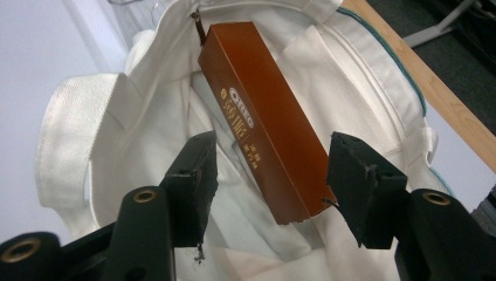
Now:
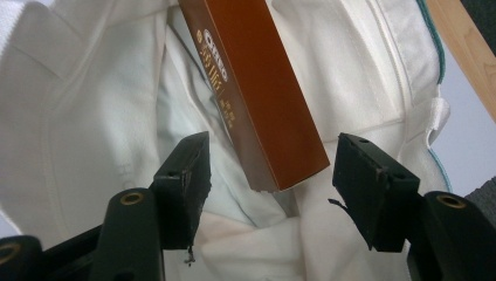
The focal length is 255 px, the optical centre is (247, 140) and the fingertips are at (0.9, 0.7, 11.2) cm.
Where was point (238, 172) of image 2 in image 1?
[263, 210]
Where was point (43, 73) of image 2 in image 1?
[116, 127]
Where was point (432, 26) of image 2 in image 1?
[407, 74]
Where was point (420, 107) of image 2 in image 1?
[413, 136]
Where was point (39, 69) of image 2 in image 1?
[115, 124]
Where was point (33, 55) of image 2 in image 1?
[114, 113]
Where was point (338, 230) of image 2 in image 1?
[365, 255]
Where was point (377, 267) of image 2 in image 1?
out of view
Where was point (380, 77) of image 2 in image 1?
[375, 116]
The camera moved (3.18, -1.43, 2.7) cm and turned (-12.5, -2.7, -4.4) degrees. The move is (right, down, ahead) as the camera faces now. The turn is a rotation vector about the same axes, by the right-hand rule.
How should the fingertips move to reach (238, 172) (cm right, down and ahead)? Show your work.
In image 1: (263, 210)
Lens distortion: small
Corrected for the turn = (263, 210) rotated by (12.5, 2.7, 4.4) degrees = (271, 154)
Parallax in x = 271 - 238 = 33 px
Pixels from centre = 271 - 247 = 24 px
Depth = (focal length · move right - pixels from centre · move ahead) / parallax = (255 · 3.18 - 24 · 2.7) / 33 = (810.9 - 64.8) / 33 = 746.1 / 33 = 22.6 cm
Right of the camera = (x - centre x) · depth / focal length = (238 - 247) · 22.6 / 255 = -0.8 cm
Down from the camera = (y - centre y) · depth / focal length = (172 - 140) · 22.6 / 255 = 2.8 cm
Offset = (right, down, depth) - fingertips = (-0.8, 2.8, 22.6) - (0.9, 0.7, 11.2) = (-1.7, 2.1, 11.4) cm
Would the fingertips close on that exact spot? no
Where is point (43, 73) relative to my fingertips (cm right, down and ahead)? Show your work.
In image 1: (116, 127)
Lens distortion: small
Corrected for the turn = (116, 127) rotated by (12.5, 2.7, 4.4) degrees = (130, 61)
Parallax in x = 130 - 43 = 87 px
Pixels from centre = 130 - 247 = -117 px
Depth = (focal length · move right - pixels from centre · move ahead) / parallax = (255 · 3.18 - (-117) · 2.7) / 87 = (810.9 - (-315.9)) / 87 = 1126.8 / 87 = 13.0 cm
Right of the camera = (x - centre x) · depth / focal length = (43 - 247) · 13.0 / 255 = -10.4 cm
Down from the camera = (y - centre y) · depth / focal length = (73 - 140) · 13.0 / 255 = -3.4 cm
Offset = (right, down, depth) - fingertips = (-10.4, -3.4, 13.0) - (0.9, 0.7, 11.2) = (-11.3, -4.1, 1.8) cm
Would the fingertips close on that exact spot? no
